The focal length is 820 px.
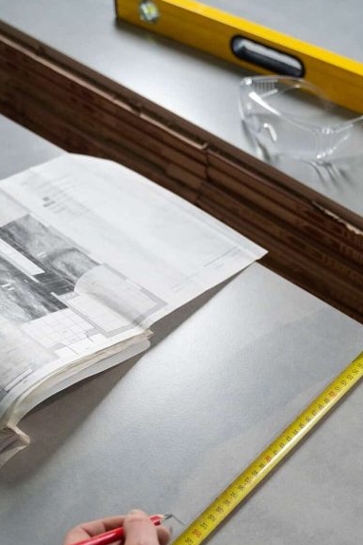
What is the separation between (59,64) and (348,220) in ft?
2.28

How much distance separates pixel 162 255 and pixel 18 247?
0.20m

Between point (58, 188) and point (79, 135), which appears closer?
point (58, 188)

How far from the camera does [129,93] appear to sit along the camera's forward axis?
62.1 inches

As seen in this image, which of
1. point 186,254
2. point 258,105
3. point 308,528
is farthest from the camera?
point 258,105

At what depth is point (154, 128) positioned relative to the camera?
155 centimetres

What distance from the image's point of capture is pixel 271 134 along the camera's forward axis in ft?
4.87

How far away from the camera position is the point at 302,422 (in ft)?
3.24

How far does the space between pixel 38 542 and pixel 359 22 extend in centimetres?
133

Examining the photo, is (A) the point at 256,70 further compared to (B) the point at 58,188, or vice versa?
(A) the point at 256,70

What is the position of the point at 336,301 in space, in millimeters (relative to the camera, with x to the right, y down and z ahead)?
(289, 55, 1511)

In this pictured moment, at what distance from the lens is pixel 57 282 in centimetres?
113

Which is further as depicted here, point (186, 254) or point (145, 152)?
point (145, 152)

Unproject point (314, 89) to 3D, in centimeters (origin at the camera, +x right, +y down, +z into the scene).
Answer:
(25, -35, 158)

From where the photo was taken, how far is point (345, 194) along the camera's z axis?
4.50 ft

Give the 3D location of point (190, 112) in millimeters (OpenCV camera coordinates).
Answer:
(18, -291, 1525)

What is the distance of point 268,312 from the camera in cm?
113

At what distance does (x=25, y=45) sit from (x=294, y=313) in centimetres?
92

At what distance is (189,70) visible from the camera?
64.4 inches

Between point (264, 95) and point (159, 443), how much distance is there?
2.71 feet

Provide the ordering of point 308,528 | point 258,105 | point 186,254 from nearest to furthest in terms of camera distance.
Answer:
point 308,528 → point 186,254 → point 258,105

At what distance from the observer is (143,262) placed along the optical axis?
1.18 meters

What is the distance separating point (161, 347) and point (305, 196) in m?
0.47
